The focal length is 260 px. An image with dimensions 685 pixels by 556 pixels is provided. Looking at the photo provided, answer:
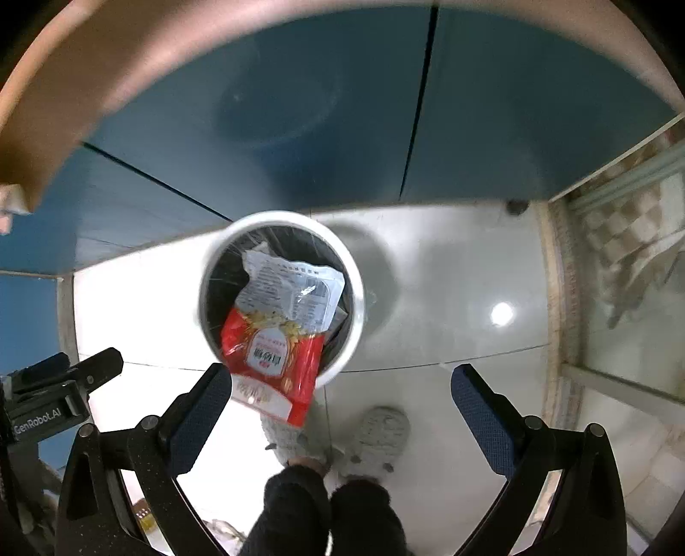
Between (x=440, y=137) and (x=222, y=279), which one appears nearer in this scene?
(x=440, y=137)

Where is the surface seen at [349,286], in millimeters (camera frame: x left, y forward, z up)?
(-12, 329, 6)

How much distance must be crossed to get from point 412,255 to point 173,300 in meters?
0.65

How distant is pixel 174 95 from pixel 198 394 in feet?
0.73

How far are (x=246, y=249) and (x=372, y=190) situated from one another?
0.23 metres

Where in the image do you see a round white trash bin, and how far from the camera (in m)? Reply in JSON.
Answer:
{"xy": [357, 282], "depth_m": 0.316}

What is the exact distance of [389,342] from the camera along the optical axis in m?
0.58

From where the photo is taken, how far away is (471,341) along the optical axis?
555mm

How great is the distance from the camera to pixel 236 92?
0.526ft

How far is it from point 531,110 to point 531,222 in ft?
1.55

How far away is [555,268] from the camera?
51.9 centimetres

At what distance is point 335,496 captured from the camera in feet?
1.50

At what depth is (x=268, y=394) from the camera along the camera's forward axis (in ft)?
1.05

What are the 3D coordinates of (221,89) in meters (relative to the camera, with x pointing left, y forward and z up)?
(0.097, 0.152, 0.164)

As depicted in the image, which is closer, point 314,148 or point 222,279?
point 314,148

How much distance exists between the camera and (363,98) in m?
0.19

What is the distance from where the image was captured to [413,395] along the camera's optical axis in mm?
566

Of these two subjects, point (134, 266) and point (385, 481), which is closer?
point (385, 481)
